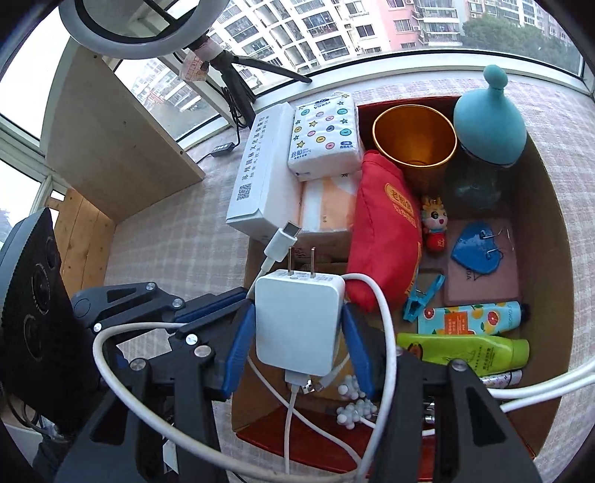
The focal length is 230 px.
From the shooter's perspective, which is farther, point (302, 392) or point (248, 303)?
point (302, 392)

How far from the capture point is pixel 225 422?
0.783 feet

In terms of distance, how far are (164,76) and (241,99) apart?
9.95 inches

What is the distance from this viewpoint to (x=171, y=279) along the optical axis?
0.375 m

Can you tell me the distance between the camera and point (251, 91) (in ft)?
1.168

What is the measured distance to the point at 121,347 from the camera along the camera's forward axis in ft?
1.400

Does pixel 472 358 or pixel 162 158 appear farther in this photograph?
pixel 162 158

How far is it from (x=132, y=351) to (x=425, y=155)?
65.0 centimetres

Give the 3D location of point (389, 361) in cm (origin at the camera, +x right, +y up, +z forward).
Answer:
(3.2, -4.0, 6.9)

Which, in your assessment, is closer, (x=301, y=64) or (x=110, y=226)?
(x=301, y=64)

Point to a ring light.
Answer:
[141,33]

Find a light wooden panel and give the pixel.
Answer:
(111, 137)

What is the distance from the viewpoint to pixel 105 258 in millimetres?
616

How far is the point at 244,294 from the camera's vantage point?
144 mm

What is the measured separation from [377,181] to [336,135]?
4.7cm

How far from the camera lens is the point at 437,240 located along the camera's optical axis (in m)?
0.178

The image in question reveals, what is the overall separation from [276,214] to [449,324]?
0.175m

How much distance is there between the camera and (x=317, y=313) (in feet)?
0.356

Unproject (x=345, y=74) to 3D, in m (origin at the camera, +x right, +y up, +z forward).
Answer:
(0.084, 0.306, 0.313)
